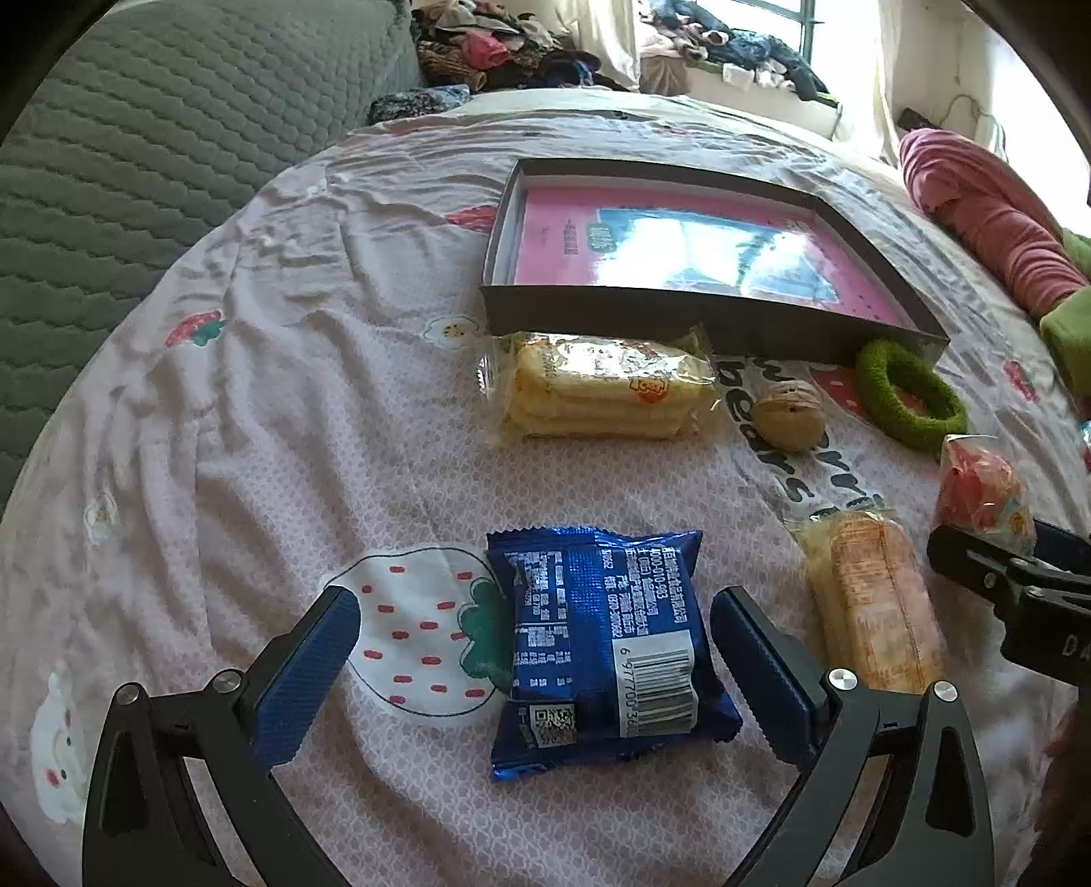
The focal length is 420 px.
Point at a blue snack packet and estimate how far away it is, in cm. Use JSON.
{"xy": [600, 649], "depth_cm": 10.3}
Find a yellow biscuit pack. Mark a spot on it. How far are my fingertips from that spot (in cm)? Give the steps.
Where the fingertips would meet: at (538, 577), depth: about 13.1 cm
Yellow biscuit pack: at (600, 389), depth: about 15.5 cm
Forward = object depth - fingertip depth = 15.5 - 13.1 = 2.4 cm
Right of the fingertips: about 2.3 cm
Down from the fingertips: about -6.4 cm
Distance = sqrt(forward^2 + right^2 + down^2) = sqrt(2.4^2 + 2.3^2 + (-6.4)^2) = 7.2 cm
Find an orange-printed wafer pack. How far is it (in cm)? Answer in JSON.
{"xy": [867, 601], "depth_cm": 9.4}
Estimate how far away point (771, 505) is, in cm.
14.3
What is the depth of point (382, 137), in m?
0.514
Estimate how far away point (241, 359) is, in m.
0.201
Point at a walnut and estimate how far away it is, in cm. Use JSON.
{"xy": [791, 413], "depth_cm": 15.6}
